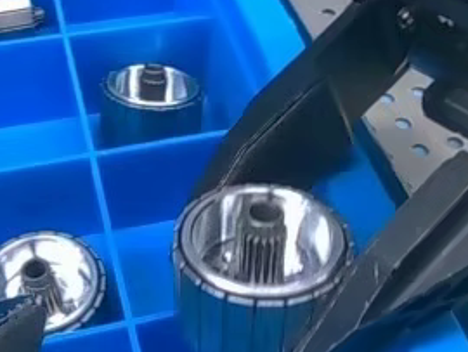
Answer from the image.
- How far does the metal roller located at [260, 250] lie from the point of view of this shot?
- Looks like 5.4 in.
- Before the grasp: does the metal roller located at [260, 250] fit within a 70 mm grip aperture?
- Yes.
